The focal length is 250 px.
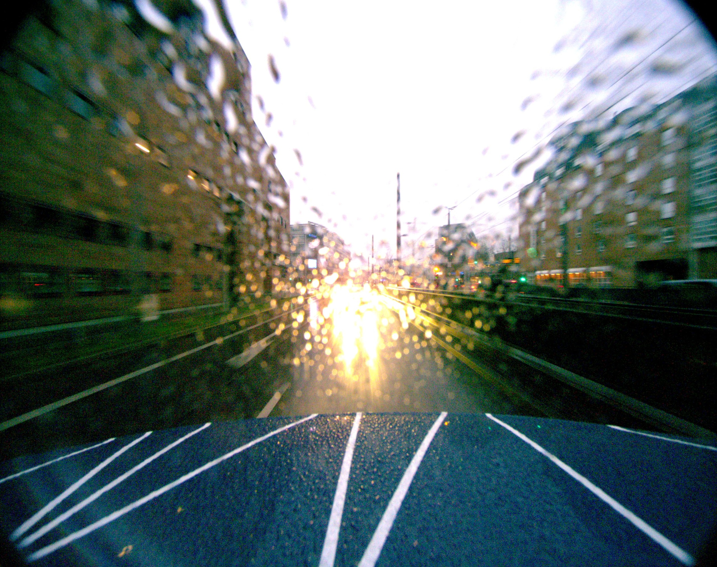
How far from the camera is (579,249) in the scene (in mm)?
40367

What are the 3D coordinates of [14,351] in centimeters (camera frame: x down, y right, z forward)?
(188, -999, 729)

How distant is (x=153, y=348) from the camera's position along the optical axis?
291 inches

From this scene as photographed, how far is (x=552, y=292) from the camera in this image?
19.9 metres

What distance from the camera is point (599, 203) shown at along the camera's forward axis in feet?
121

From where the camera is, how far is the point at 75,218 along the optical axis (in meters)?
8.87

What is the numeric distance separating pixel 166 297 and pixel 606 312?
21.5 metres

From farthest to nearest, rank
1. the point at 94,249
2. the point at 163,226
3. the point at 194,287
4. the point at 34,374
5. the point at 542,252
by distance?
the point at 542,252 > the point at 194,287 > the point at 163,226 > the point at 94,249 > the point at 34,374

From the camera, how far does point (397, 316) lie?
1204 centimetres

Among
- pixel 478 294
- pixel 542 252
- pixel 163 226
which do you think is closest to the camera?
pixel 163 226

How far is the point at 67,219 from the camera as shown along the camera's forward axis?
339 inches

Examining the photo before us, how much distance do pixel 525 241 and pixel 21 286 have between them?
65.4 metres

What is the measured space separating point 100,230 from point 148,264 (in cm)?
242

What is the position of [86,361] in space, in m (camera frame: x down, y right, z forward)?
(1.73, -6.34, 5.83)

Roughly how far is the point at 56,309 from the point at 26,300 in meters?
0.81

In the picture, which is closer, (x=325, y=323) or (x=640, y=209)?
(x=325, y=323)

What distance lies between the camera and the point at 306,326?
33.8 feet

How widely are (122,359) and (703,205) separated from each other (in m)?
46.6

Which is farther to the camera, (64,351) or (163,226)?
(163,226)

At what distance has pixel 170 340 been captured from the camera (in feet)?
26.7

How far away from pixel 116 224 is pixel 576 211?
55.0m

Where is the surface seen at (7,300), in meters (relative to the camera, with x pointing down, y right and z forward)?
(0.39, -10.02, 7.16)

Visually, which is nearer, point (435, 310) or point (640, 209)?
point (435, 310)
